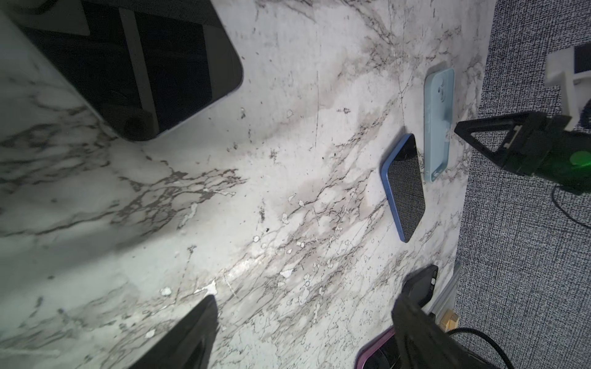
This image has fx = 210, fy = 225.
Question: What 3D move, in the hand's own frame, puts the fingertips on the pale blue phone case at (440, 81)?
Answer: Right 8 inches, up 3 inches, forward 11 inches

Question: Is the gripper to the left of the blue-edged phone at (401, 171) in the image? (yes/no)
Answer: Yes

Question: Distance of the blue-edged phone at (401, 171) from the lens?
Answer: 10 inches

